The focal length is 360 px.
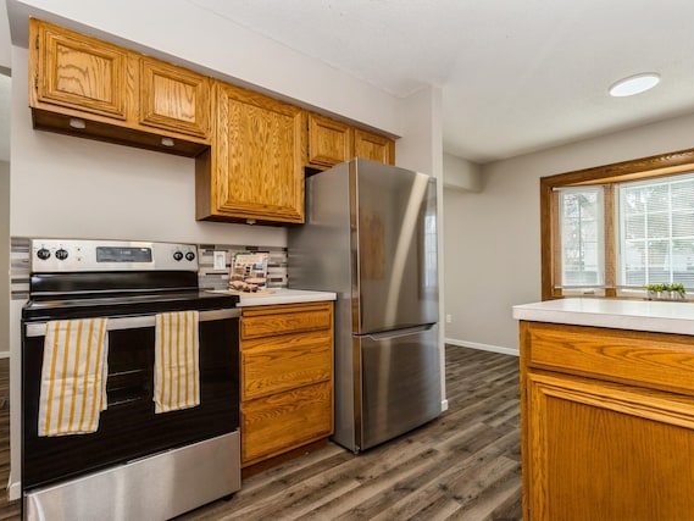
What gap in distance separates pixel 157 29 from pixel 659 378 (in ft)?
7.98

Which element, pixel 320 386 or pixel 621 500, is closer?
pixel 621 500

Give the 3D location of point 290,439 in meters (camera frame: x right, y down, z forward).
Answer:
(-0.31, 0.98, 1.98)

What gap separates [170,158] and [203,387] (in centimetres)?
135

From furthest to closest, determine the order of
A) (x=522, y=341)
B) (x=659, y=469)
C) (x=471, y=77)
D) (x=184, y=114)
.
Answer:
(x=471, y=77) > (x=184, y=114) > (x=522, y=341) > (x=659, y=469)

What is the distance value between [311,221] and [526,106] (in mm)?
2230

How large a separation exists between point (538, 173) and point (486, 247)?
105cm

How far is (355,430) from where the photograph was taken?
6.91 feet

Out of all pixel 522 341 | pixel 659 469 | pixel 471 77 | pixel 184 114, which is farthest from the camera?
pixel 471 77

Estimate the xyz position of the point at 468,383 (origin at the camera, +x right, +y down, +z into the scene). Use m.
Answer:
(1.14, 1.15, 3.43)

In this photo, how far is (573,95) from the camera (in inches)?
118

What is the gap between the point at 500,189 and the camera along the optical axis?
182 inches

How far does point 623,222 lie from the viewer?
12.7ft

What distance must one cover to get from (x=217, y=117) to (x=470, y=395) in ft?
9.36

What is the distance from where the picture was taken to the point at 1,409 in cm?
272

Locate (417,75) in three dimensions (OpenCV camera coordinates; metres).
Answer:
(0.51, -1.34, 2.64)

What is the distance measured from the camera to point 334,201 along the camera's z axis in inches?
88.0

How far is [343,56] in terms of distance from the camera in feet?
7.94

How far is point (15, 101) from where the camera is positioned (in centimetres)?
170

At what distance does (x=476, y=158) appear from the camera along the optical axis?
460cm

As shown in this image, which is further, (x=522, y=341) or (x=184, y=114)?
(x=184, y=114)

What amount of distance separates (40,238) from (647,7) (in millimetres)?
3312

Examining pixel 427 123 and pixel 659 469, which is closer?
pixel 659 469
